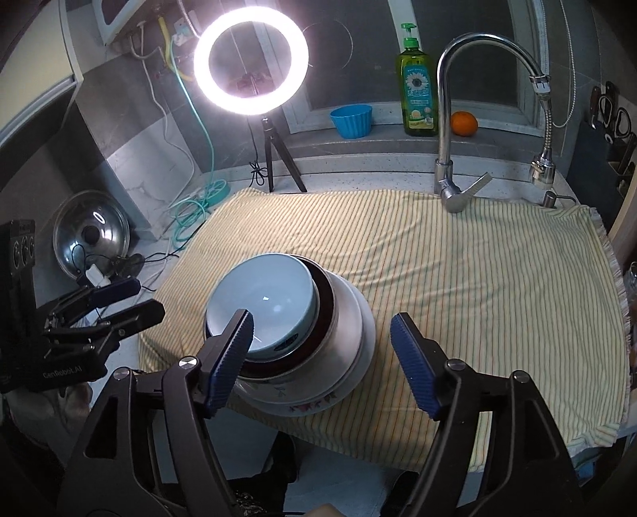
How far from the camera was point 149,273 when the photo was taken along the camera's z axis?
560 millimetres

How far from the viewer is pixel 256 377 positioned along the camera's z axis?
0.610 ft

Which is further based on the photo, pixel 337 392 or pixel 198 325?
pixel 198 325

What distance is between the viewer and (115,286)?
6.72 inches

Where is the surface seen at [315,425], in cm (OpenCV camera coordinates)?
(-0.4, 20.1, 23.1)

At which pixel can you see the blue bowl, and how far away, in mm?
(261, 300), 229 mm

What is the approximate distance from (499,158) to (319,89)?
52.6 cm

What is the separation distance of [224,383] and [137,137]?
816 millimetres

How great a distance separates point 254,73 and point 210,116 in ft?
0.84

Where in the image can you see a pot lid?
[91, 234]

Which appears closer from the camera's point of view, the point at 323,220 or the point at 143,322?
the point at 143,322

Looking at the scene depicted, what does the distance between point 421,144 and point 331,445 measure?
2.014ft

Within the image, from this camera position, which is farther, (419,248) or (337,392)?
(419,248)

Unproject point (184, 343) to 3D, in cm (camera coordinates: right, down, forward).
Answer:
(-22.7, 15.4, 34.8)

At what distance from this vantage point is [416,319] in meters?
0.29

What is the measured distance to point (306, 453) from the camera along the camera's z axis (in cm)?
82.7

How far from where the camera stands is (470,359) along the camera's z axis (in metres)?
0.23

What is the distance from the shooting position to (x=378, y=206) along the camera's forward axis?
452mm

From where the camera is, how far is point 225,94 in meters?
0.45

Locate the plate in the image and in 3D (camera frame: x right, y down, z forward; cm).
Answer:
(302, 406), at (-1.9, 16.7, 22.6)
